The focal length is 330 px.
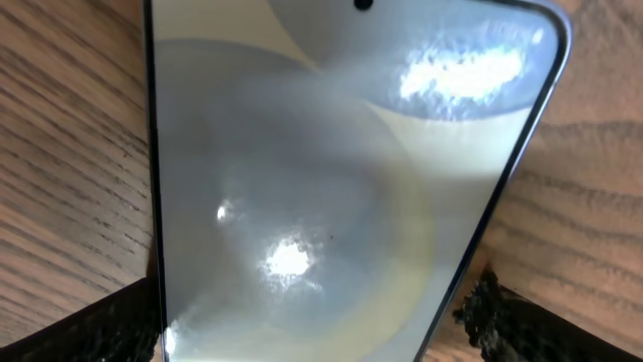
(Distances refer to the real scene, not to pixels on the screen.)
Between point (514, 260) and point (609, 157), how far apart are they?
34mm

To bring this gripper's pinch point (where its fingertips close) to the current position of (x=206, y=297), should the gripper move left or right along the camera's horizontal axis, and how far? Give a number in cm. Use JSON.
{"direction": "left", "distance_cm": 3.3}

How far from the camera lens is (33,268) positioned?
0.094 metres

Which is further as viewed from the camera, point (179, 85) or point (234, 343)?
point (234, 343)

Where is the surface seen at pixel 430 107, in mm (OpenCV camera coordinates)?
(23, -16, 71)

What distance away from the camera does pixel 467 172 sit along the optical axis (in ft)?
0.255

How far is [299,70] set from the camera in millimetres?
68

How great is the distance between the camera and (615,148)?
0.075 m

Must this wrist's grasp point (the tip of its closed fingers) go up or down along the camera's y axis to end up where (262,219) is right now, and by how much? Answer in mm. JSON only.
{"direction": "up", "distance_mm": 24}

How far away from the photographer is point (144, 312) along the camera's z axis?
0.085 meters

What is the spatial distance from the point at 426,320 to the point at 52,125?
0.366 feet

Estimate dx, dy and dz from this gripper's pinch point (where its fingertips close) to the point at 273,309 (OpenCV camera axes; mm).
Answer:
(-13, 4, 1)

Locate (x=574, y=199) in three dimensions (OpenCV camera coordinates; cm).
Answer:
(6.3, 0.5, 8.1)

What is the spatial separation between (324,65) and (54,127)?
0.064 meters

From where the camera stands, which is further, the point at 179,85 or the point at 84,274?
the point at 84,274

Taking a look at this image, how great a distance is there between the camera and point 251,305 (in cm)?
9.6

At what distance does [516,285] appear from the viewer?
0.093m

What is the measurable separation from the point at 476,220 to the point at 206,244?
7.1cm

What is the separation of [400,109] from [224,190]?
1.81 inches

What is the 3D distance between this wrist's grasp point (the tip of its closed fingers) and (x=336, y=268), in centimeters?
1.2

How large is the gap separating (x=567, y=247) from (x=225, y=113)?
0.312ft

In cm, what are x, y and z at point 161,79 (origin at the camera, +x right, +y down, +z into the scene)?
(-3.5, -2.2, 7.0)

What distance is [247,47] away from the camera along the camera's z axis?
0.066 metres

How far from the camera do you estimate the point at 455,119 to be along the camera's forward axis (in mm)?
72

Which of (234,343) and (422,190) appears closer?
(422,190)
